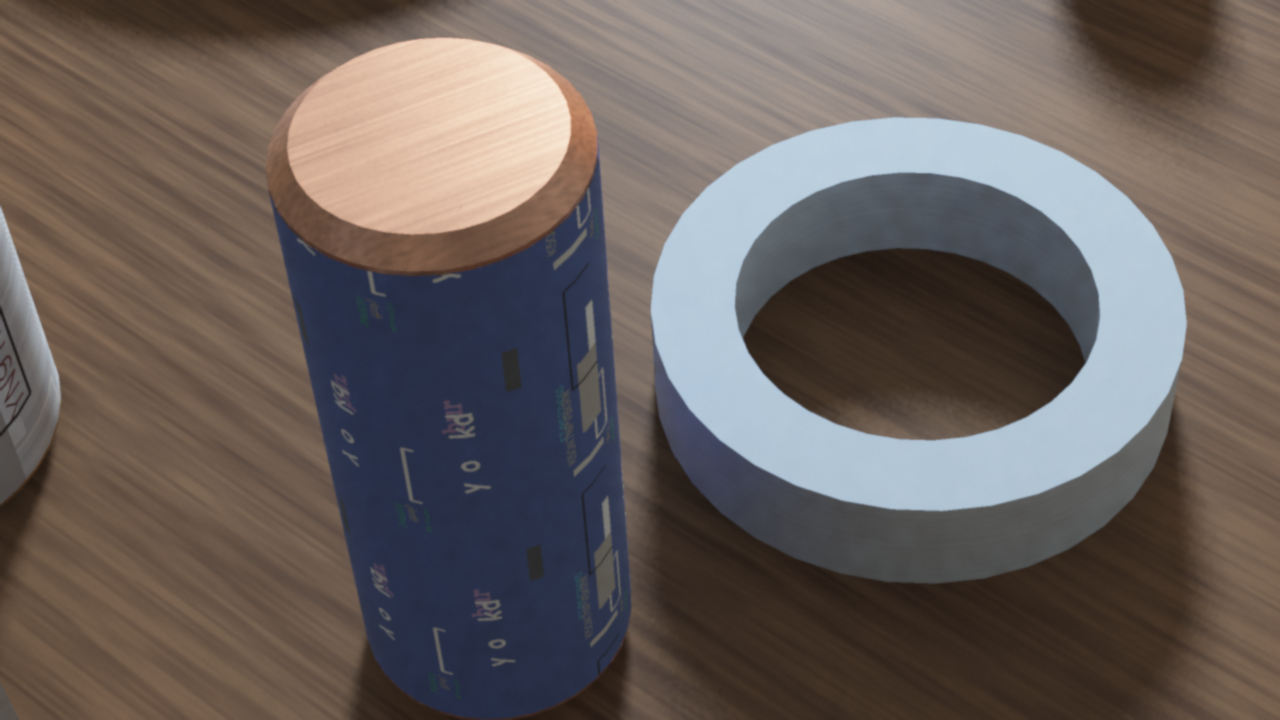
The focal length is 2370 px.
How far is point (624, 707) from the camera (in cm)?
46.2
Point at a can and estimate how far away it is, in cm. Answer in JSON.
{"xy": [462, 366], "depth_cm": 37.8}
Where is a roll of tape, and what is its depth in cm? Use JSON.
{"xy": [916, 485], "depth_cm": 46.4}
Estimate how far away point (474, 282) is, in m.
0.364
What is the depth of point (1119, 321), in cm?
49.0
